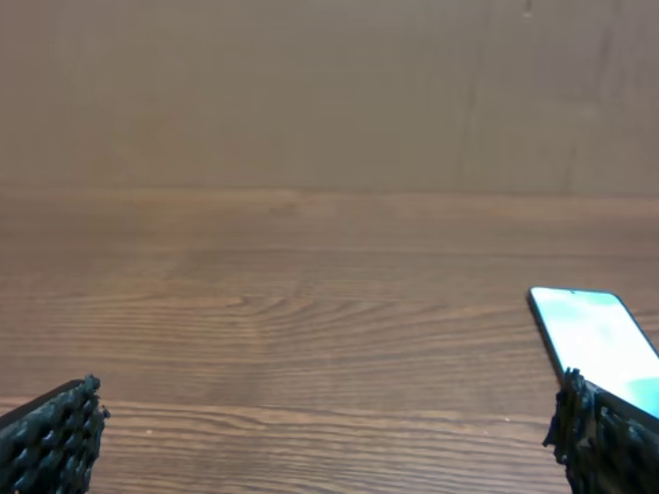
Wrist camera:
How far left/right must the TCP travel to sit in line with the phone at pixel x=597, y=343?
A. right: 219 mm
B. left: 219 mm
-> A.
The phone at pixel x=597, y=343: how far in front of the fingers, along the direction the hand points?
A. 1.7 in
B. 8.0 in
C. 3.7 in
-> B.
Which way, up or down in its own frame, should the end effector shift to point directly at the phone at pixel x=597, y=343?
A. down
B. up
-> A.
